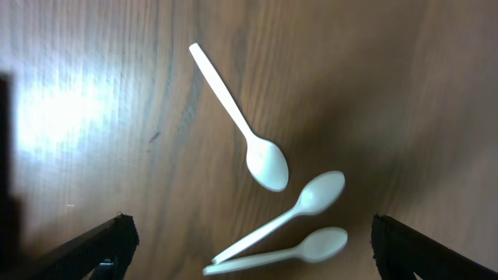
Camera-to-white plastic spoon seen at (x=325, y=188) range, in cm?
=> 28.0 centimeters
